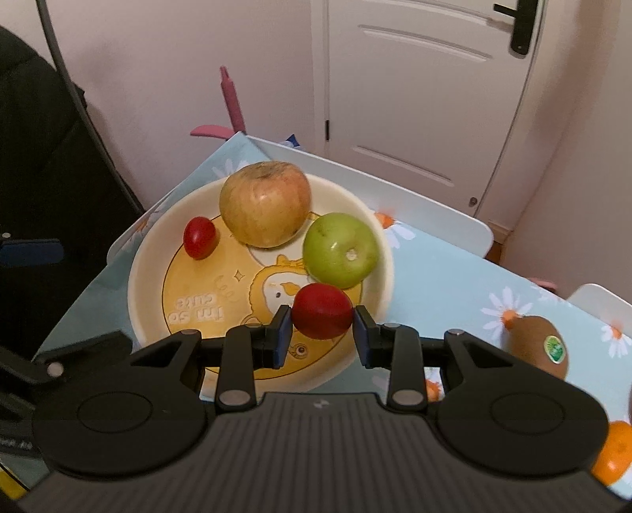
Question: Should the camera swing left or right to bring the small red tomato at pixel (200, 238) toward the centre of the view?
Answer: Left.

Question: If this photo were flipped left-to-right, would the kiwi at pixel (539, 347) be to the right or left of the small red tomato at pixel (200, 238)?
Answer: Left.

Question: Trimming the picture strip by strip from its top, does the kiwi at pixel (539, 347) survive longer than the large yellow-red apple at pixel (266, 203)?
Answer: Yes.

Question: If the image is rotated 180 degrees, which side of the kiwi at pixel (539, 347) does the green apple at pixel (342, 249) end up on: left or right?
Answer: Right.

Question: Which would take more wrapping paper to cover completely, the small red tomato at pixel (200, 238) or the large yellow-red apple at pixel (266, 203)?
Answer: The large yellow-red apple.

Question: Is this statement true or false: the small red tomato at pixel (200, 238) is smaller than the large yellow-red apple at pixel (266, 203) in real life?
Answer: True.

